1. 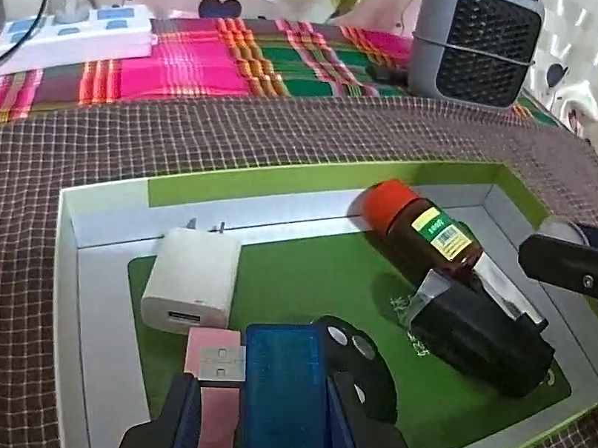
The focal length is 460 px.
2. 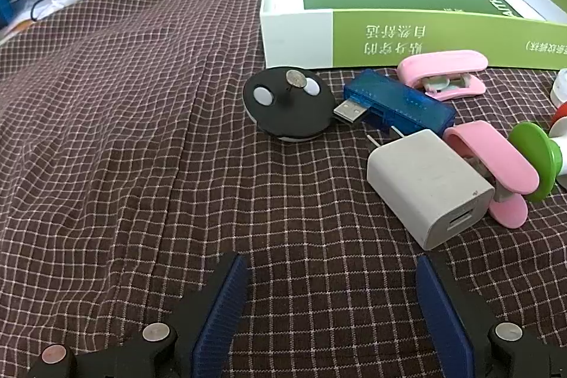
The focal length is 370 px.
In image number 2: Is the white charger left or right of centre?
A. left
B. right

B.

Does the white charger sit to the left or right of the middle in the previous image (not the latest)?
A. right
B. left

B.

